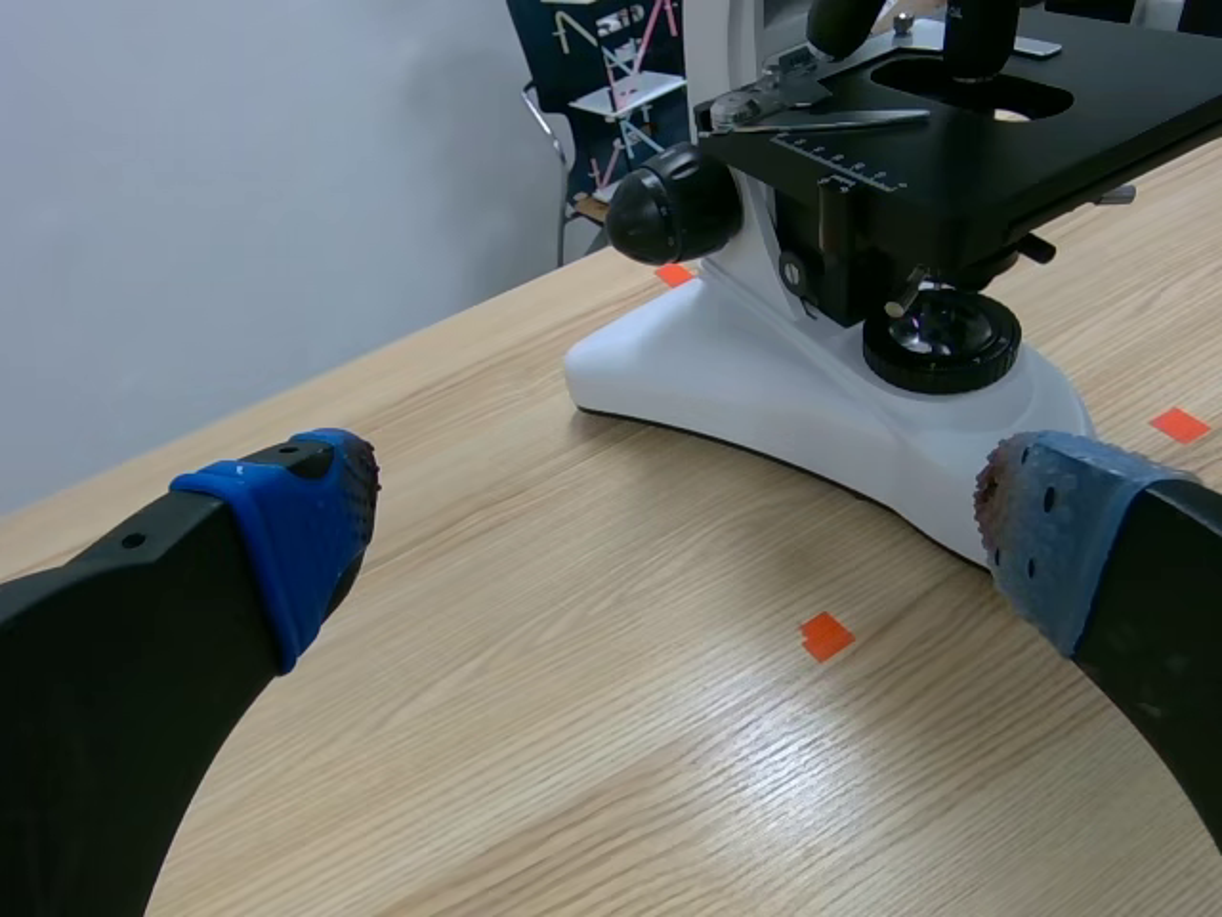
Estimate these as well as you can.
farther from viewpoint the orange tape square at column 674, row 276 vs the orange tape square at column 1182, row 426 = orange tape square at column 674, row 276
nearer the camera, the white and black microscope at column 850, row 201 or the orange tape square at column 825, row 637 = white and black microscope
